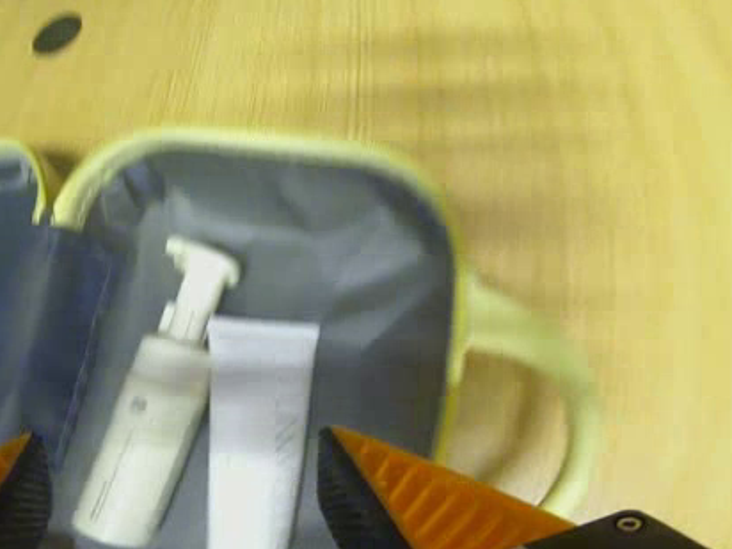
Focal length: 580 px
Q1. Depth estimate for the spot at column 541, row 63, please.
A1. ~14.5 in

Q2. Depth estimate for the spot at column 329, row 491, please.
A2. ~5.7 in

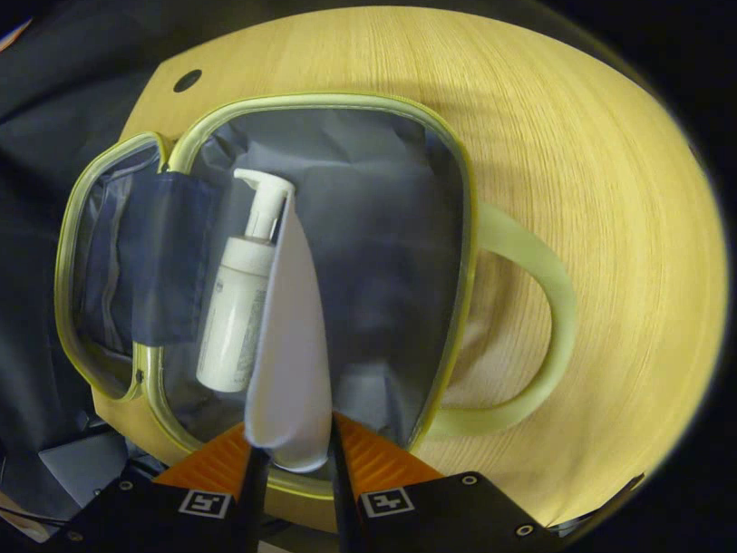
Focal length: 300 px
Q3. Depth estimate for the spot at column 77, row 287, please.
A3. ~9.2 in

Q4. Depth estimate for the spot at column 248, row 134, please.
A4. ~8.9 in

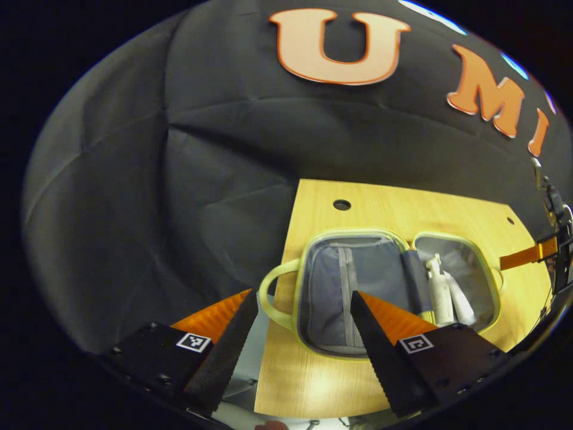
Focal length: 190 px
Q5. Depth estimate for the spot at column 308, row 95, please.
A5. ~15.1 in

Q6. Depth estimate for the spot at column 356, row 154, please.
A6. ~20.5 in

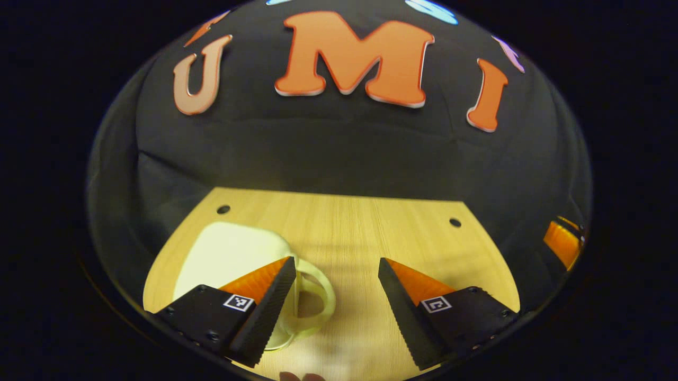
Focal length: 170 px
Q7. Depth estimate for the spot at column 252, row 149, please.
A7. ~14.8 in

Q8. Depth estimate for the spot at column 204, row 170, please.
A8. ~16.7 in

